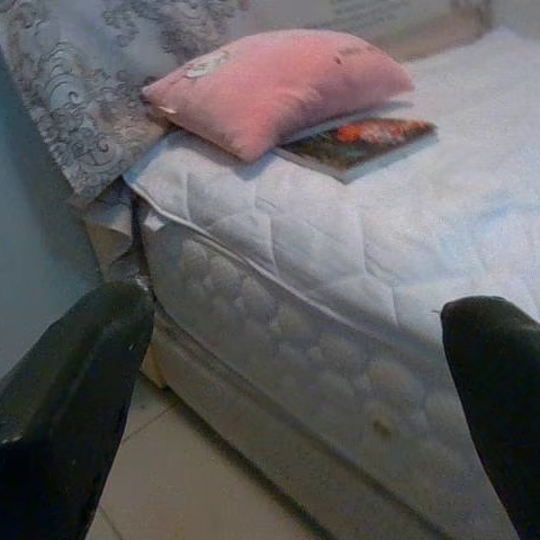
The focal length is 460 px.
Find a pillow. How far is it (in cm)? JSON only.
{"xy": [275, 83], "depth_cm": 67.0}
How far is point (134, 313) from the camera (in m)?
0.088
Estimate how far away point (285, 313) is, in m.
0.588
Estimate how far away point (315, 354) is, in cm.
57.3
